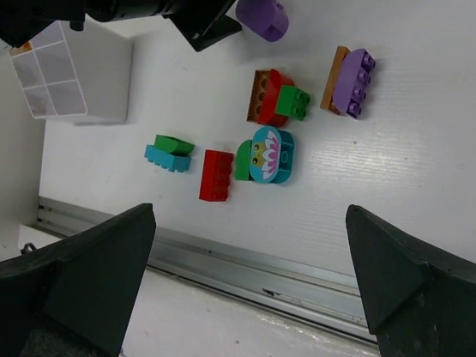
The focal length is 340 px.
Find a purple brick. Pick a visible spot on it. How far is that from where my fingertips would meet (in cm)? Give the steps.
Where the fingertips would meet: at (248, 212), depth: about 14.9 cm
Purple brick: at (354, 76), depth: about 31.6 cm
Ahead = object depth - fingertip depth = 31.6 - 14.9 = 16.7 cm
Right of the fingertips: about 9.3 cm
Down from the fingertips: about -10.6 cm
Distance = sqrt(ahead^2 + right^2 + down^2) = sqrt(16.7^2 + 9.3^2 + (-10.6)^2) = 21.9 cm
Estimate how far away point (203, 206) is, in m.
0.460
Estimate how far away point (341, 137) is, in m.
0.354
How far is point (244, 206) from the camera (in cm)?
42.1
